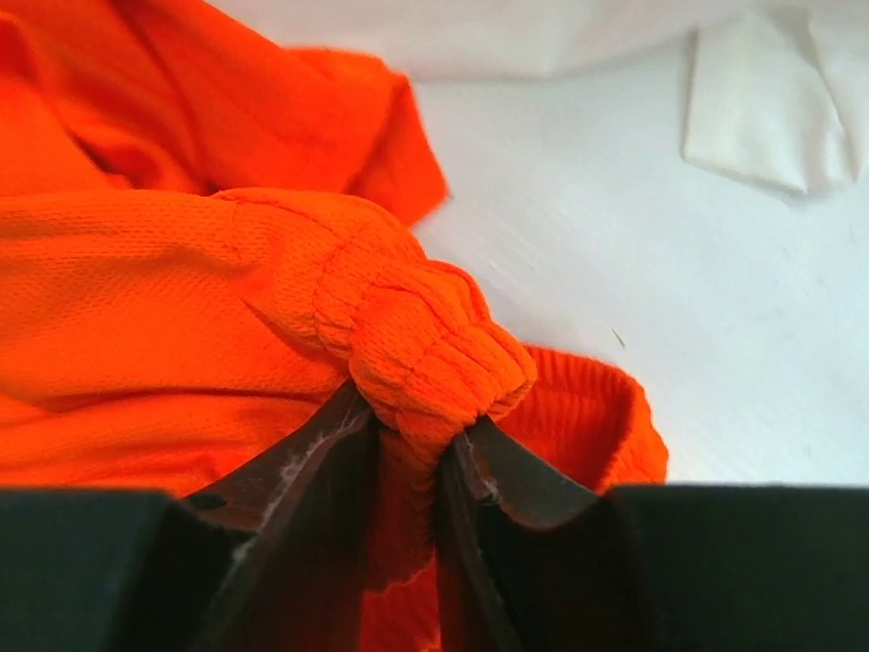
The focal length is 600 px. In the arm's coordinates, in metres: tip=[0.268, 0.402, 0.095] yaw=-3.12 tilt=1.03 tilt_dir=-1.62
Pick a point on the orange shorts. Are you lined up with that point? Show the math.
Orange shorts: at (40, 273)
Where the gripper would land if it went straight down: (402, 397)
Gap right in the picture ≈ -0.087 m
Gap up in the picture ≈ 0.028 m
Picture right, in the arm's axes = (cos(yaw), sin(yaw)) = (cos(-3.12), sin(-3.12)) = (-1.000, -0.022)
Picture up, in the arm's axes = (-sin(yaw), cos(yaw)) = (0.022, -1.000)
Move = gap right × picture right + gap up × picture up = -0.087 × (-1.000, -0.022) + 0.028 × (0.022, -1.000) = (0.088, -0.026) m
New position = tip + move = (0.268, 0.402) + (0.088, -0.026) = (0.356, 0.376) m
Length of the move = √(0.088² + (-0.026)²) = 0.092 m
Lined up (within 0.02 m)? 0.092 ≥ 0.02, so no
